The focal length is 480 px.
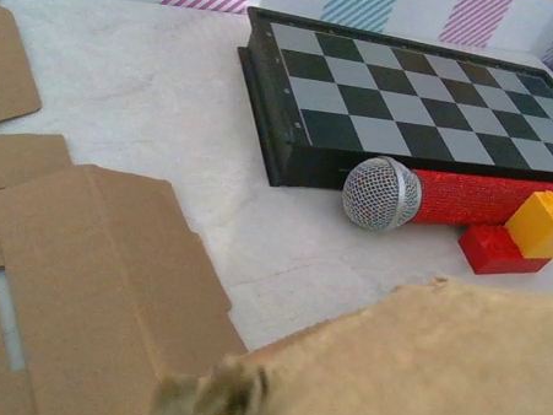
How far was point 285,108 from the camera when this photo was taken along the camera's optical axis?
13.54 inches

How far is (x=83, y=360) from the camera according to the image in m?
0.219

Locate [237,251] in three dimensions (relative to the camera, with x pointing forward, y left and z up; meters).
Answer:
(0.298, 0.024, -0.027)

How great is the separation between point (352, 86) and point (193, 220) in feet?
0.584

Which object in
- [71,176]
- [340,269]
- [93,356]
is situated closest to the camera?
[93,356]

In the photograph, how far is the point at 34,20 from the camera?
40.2 centimetres

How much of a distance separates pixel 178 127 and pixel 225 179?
0.059m

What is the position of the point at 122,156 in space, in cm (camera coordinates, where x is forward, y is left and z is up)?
(32.6, 10.1, 3.3)

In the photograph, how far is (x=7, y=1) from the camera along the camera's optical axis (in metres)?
0.409

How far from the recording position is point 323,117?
0.351 meters

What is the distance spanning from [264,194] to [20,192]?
147mm

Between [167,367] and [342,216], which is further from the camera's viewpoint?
[342,216]

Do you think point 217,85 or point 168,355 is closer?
point 168,355

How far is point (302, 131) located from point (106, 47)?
0.616 feet

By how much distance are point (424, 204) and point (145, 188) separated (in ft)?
0.605

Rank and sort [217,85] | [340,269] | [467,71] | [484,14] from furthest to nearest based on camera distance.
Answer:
1. [484,14]
2. [467,71]
3. [217,85]
4. [340,269]

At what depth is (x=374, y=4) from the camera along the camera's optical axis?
0.551 meters

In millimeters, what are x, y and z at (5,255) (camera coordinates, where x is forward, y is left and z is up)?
(254, 138, -25)

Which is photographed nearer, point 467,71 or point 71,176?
point 71,176

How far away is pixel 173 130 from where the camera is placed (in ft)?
1.174

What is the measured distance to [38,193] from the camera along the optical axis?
27.7 centimetres

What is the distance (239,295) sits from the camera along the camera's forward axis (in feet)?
0.911

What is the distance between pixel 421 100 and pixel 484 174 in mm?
86
